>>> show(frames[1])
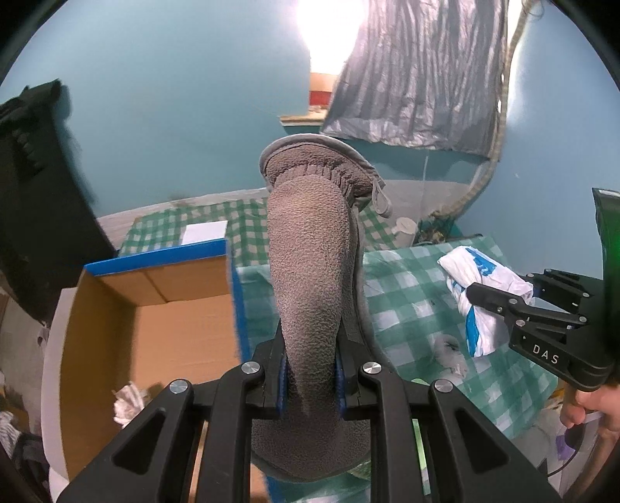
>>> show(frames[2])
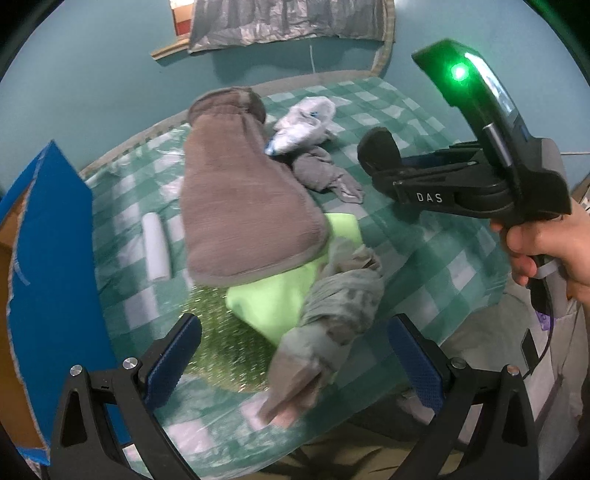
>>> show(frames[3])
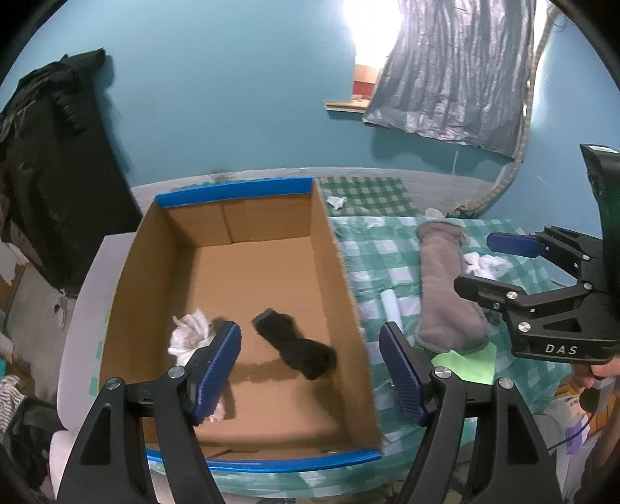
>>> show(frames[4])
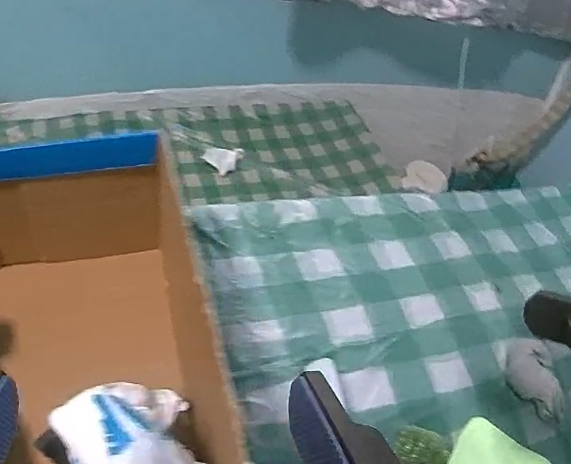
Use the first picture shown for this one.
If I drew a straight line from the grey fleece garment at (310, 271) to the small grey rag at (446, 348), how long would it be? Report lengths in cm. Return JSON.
{"answer_cm": 26.6}
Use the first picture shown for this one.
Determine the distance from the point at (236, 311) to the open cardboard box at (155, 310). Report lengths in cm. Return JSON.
{"answer_cm": 19.5}
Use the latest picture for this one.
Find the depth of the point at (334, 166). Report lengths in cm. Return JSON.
{"answer_cm": 103.1}
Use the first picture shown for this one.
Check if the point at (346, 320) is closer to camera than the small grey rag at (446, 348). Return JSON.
{"answer": true}
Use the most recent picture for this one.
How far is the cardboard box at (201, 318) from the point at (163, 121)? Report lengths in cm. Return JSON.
{"answer_cm": 87.1}
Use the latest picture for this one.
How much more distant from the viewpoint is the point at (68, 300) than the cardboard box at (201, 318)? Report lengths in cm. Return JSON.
{"answer_cm": 10.3}
